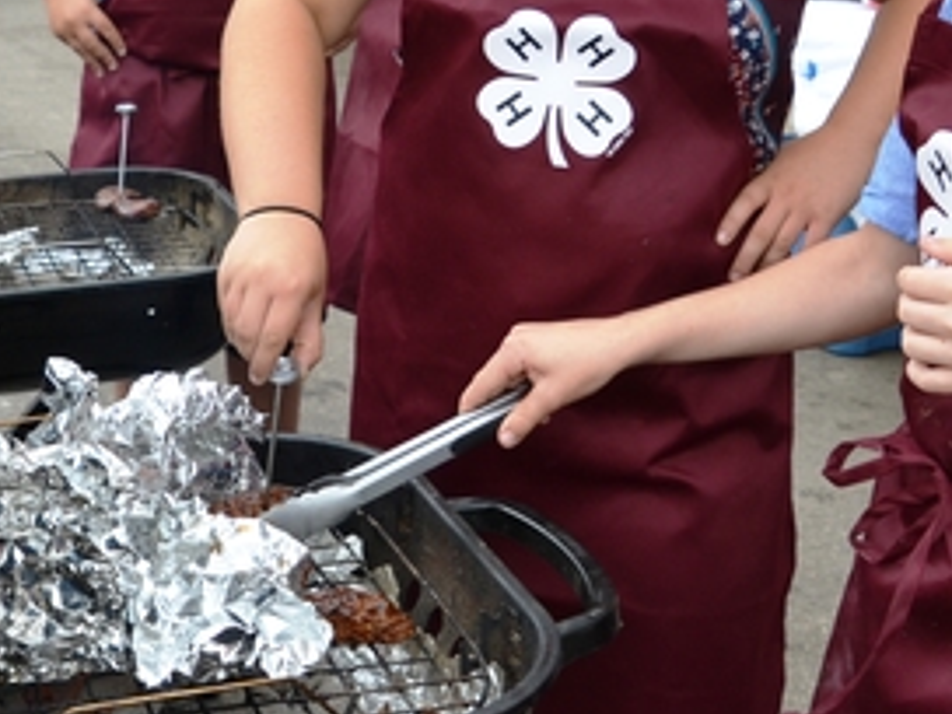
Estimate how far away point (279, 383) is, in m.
1.69
